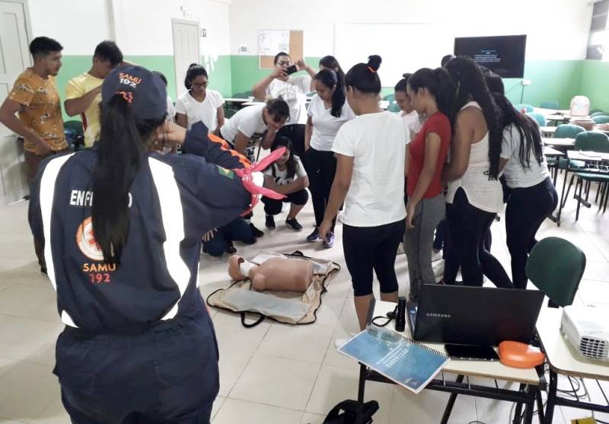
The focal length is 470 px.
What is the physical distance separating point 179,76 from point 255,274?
5824 mm

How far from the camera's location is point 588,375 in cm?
145

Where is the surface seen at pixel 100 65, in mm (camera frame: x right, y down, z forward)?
(-1373, -990, 3201)

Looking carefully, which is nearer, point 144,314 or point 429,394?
point 144,314

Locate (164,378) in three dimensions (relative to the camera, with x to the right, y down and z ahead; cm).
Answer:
(-32, 39, 110)

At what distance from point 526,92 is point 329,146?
270 inches

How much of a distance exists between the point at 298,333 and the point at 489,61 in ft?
20.4

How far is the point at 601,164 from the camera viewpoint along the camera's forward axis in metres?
4.75

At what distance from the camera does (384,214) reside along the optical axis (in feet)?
7.41

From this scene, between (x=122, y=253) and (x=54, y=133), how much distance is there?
9.65 feet

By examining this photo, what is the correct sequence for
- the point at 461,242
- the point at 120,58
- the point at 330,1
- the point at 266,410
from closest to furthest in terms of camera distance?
the point at 266,410 < the point at 461,242 < the point at 120,58 < the point at 330,1

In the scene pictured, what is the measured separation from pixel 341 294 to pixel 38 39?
274cm

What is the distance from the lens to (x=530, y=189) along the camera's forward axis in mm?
2666

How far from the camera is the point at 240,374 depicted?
243 centimetres

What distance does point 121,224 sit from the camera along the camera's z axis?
1.00 metres

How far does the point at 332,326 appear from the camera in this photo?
289 cm

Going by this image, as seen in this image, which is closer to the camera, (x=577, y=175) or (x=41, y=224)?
(x=41, y=224)

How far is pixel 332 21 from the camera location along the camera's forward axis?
365 inches

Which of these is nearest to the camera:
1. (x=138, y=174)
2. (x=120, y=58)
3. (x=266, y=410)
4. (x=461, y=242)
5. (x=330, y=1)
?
(x=138, y=174)

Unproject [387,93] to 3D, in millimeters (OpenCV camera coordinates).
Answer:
(1632, -2347, 9383)

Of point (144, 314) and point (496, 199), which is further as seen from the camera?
point (496, 199)

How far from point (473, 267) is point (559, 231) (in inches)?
97.8

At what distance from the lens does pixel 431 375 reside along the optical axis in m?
1.45
